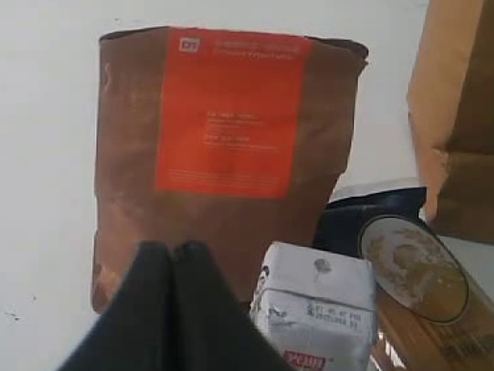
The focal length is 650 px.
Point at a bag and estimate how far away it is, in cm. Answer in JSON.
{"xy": [225, 126], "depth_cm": 30.8}
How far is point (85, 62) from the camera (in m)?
0.603
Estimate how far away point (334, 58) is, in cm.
29.5
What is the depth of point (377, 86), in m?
0.590
